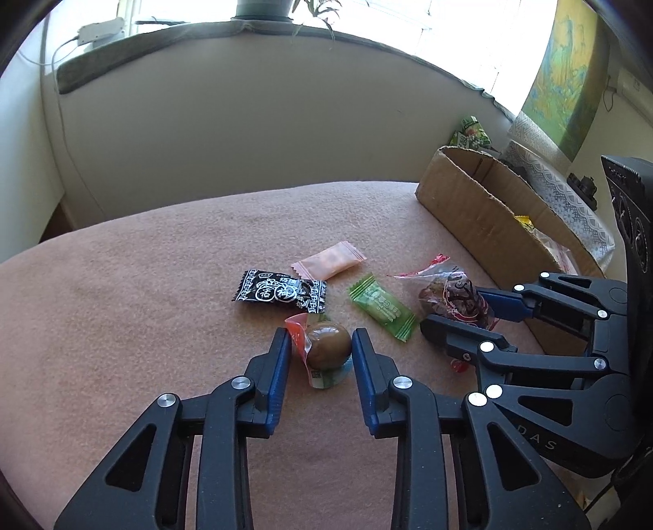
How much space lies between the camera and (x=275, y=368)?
8.8 cm

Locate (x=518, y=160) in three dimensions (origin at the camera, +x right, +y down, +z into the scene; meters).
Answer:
(0.921, -0.519, 0.818)

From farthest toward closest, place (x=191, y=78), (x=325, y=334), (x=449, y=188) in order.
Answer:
1. (x=191, y=78)
2. (x=449, y=188)
3. (x=325, y=334)

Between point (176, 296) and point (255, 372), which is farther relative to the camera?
point (176, 296)

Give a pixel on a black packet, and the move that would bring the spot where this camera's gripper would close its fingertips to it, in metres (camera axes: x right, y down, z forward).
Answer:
[281, 290], offset (-0.022, -0.024, 0.009)

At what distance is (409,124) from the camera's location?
0.629m

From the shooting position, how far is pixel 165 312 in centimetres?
12.3

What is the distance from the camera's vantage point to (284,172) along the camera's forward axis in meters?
0.613

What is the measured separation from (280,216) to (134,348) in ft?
0.458

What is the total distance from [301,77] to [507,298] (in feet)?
1.830

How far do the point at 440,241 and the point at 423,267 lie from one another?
0.046 meters

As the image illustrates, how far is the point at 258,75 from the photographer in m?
0.389

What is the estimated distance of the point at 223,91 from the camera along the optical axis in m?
0.387

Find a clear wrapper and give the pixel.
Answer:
(328, 346)

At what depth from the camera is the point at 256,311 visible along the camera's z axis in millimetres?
138

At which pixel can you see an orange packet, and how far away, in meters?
[328, 261], 0.167 meters

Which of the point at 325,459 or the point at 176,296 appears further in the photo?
the point at 176,296

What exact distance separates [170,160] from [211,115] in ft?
0.447

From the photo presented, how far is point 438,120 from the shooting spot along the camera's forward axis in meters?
0.641

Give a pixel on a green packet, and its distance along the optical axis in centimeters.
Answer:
[381,305], 15.1 centimeters

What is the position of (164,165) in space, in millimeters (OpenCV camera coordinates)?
(-355, -238, 448)
